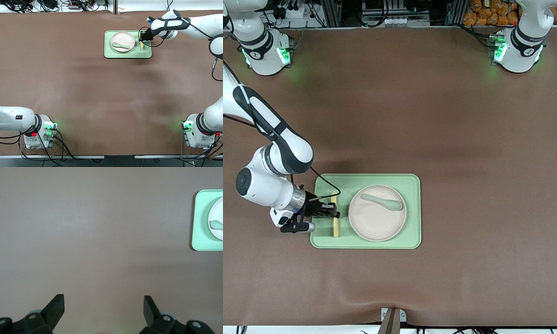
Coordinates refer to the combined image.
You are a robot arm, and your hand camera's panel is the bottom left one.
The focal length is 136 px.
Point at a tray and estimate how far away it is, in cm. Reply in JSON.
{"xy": [201, 222], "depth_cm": 60.2}
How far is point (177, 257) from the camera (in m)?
0.630
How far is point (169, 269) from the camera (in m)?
0.638
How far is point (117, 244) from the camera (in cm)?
62.1
